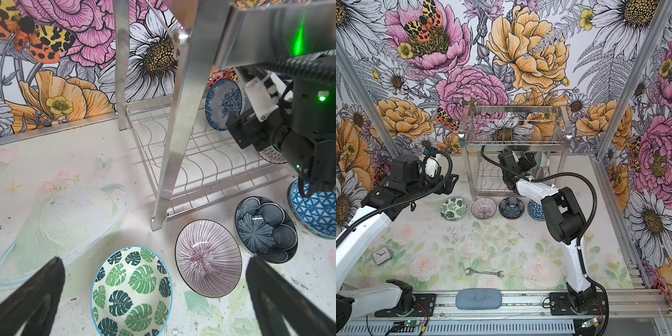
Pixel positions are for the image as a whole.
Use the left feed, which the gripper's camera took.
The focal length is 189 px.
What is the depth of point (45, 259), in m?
0.345
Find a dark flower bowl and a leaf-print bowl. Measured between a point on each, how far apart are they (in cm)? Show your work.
Dark flower bowl: pixel (267, 230), depth: about 38.5 cm
Leaf-print bowl: pixel (131, 290), depth: about 32.5 cm
Difference in the image plane: about 28.1 cm
Depth difference = 38.5 - 32.5 = 6.0 cm
Distance = sqrt(difference in the image plane^2 + depth difference^2) = sqrt(28.1^2 + 6.0^2) = 28.7 cm
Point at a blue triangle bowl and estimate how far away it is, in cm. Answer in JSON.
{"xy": [325, 212], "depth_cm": 39.8}
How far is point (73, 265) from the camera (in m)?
0.345
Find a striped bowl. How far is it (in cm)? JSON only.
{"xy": [209, 259], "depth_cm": 35.4}
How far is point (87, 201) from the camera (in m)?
0.407
